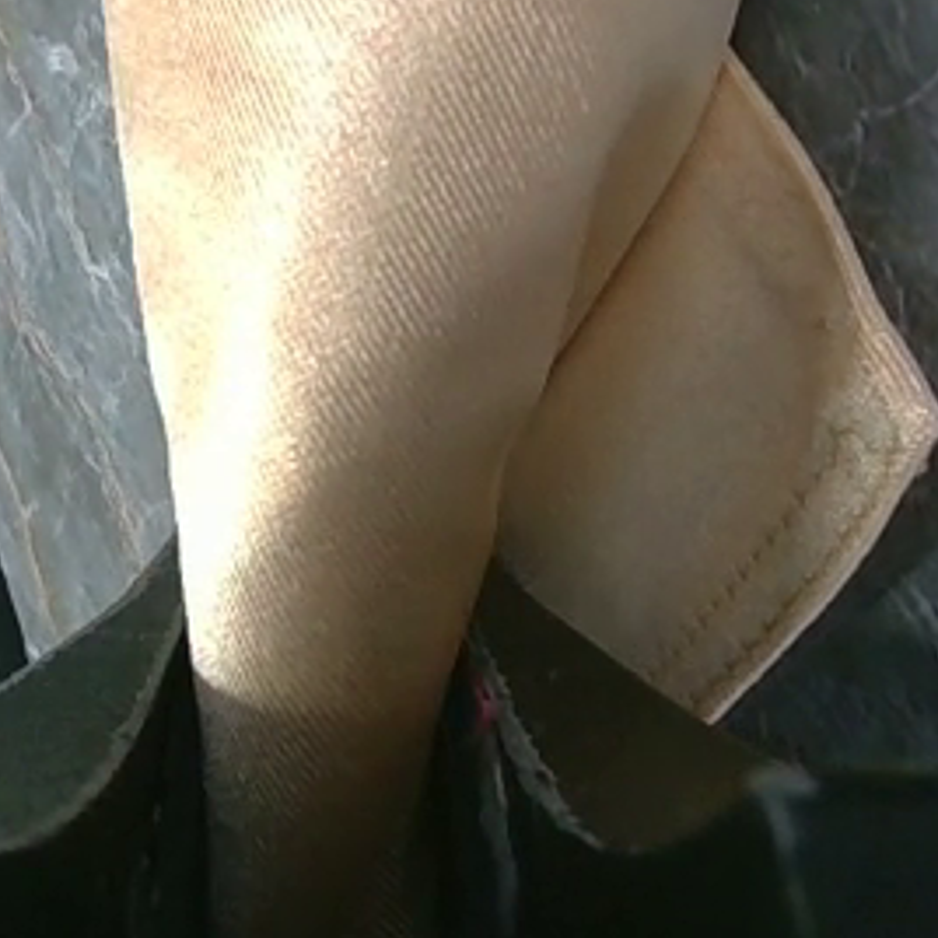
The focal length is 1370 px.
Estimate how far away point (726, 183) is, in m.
0.106
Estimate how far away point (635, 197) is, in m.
0.101
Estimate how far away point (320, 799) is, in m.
0.096
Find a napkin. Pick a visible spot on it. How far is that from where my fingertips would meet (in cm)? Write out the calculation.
Where the fingertips would meet: at (332, 531), depth ~ 14.9 cm
Napkin: at (393, 22), depth ~ 9.1 cm
Ahead = object depth - fingertip depth = 9.1 - 14.9 = -5.8 cm
Right of the fingertips ~ 0.5 cm
Down from the fingertips ~ -4.2 cm
Total distance = sqrt(ahead**2 + right**2 + down**2) = sqrt((-5.8)**2 + 0.5**2 + (-4.2)**2) = 7.2 cm
